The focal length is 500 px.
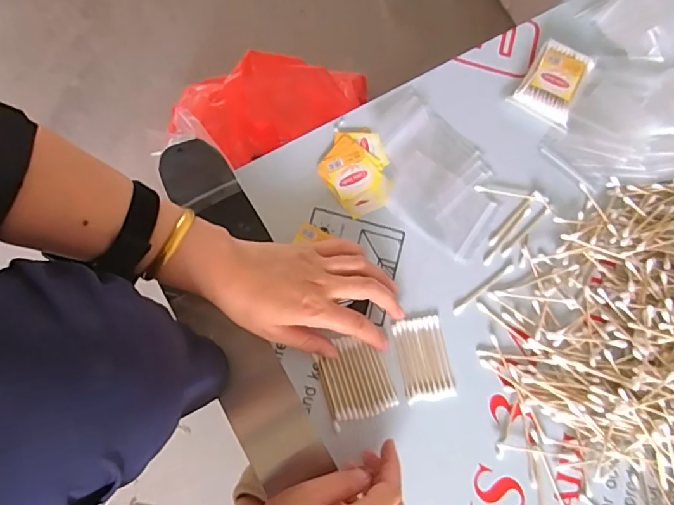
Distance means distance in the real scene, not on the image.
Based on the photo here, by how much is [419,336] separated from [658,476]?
0.784 ft

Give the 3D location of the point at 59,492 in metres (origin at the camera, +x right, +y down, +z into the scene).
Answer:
(-0.122, 0.105, 0.218)

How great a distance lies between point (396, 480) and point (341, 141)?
304mm

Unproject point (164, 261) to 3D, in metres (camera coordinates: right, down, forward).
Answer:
(-0.127, 0.006, 0.365)

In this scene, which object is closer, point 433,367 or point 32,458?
point 32,458

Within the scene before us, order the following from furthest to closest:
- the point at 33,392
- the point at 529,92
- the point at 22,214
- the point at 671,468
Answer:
the point at 529,92, the point at 671,468, the point at 22,214, the point at 33,392

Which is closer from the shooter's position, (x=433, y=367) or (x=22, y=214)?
(x=22, y=214)

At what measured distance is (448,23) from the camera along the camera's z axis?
104.6 centimetres

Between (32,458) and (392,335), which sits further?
(392,335)

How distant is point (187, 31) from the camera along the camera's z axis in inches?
38.88

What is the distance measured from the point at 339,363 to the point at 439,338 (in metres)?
0.094

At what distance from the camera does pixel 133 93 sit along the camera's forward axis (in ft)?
3.122

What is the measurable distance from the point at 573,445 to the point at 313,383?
0.774 ft

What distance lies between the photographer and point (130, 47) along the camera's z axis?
0.986 m

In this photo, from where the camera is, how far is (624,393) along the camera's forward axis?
0.428 m

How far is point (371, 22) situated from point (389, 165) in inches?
26.00

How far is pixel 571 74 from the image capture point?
49.6cm

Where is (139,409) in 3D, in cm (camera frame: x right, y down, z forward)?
(-9.7, 7.7, 24.5)

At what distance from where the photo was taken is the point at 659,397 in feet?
1.392

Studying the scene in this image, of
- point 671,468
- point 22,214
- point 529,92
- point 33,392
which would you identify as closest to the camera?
point 33,392

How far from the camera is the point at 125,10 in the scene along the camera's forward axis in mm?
995

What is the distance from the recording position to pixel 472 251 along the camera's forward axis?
0.472 metres

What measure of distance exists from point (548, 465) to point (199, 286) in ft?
1.100
